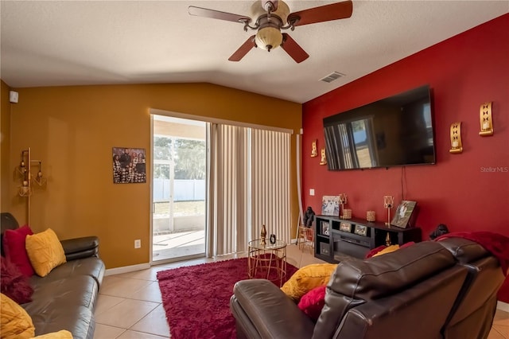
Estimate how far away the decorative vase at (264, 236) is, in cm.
288.9
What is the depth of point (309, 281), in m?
1.369
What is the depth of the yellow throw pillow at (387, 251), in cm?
172.9
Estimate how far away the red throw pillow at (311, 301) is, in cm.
118.2
